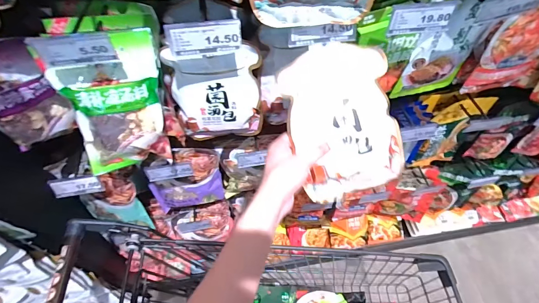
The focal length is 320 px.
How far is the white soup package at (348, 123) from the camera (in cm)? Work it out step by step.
Edges: (326, 44), (359, 190)
Physical size ≈ 22.5 cm
Apparent size = √((359 − 326)² + (190 − 44)²) = 150 px
Depth = focal length × physical size ÷ apparent size = 320 × 22.5 ÷ 150 = 48.0 cm
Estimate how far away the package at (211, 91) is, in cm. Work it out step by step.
Edges: (160, 60), (261, 60)
Physical size ≈ 18.6 cm
Apparent size = 261 − 160 = 101 px
Depth = focal length × physical size ÷ apparent size = 320 × 18.6 ÷ 101 = 58.9 cm
